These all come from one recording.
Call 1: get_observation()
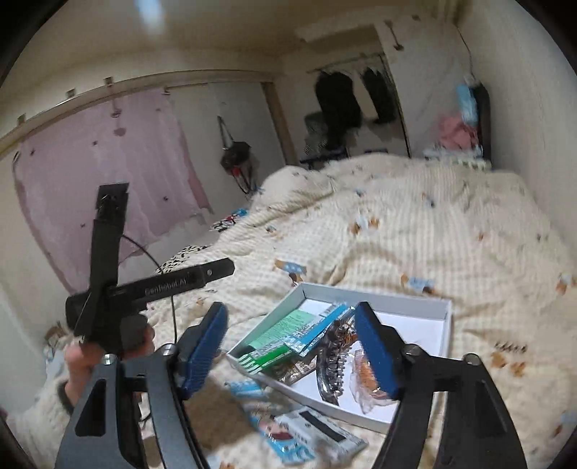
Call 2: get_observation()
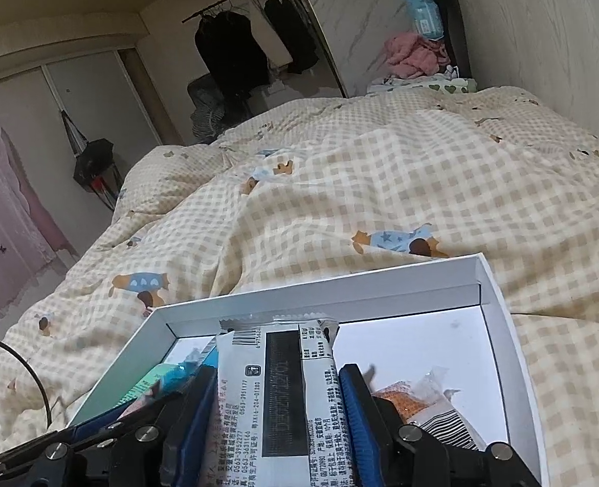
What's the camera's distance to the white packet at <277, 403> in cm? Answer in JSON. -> {"estimate_cm": 9.6}
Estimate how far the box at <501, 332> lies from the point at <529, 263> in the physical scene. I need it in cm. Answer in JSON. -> {"estimate_cm": 7.1}
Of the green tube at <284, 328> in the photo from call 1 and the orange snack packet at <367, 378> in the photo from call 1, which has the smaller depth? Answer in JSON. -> {"estimate": "orange snack packet"}
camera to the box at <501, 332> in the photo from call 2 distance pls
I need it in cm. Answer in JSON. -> {"estimate_cm": 12.4}
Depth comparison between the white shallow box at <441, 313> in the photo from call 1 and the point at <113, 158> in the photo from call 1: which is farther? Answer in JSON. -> {"estimate": "point at <113, 158> in the photo from call 1"}
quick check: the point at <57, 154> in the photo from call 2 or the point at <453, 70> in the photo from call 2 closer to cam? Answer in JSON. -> {"estimate": "point at <453, 70> in the photo from call 2"}
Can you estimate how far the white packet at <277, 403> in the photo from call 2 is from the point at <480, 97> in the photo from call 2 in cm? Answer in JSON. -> {"estimate_cm": 98.8}
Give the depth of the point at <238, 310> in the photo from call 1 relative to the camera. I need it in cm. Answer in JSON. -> {"estimate_cm": 39.2}
